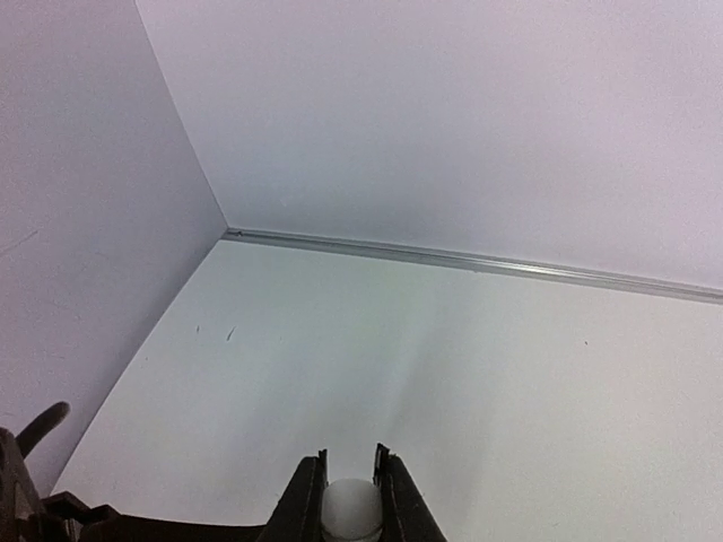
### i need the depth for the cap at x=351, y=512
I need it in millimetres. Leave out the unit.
77

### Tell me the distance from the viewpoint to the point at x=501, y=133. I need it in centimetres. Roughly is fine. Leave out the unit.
44

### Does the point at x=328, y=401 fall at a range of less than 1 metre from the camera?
yes

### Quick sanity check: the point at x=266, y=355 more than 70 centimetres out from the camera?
no

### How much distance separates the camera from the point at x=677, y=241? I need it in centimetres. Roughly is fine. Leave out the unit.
42

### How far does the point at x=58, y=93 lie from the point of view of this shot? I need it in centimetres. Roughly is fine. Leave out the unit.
39

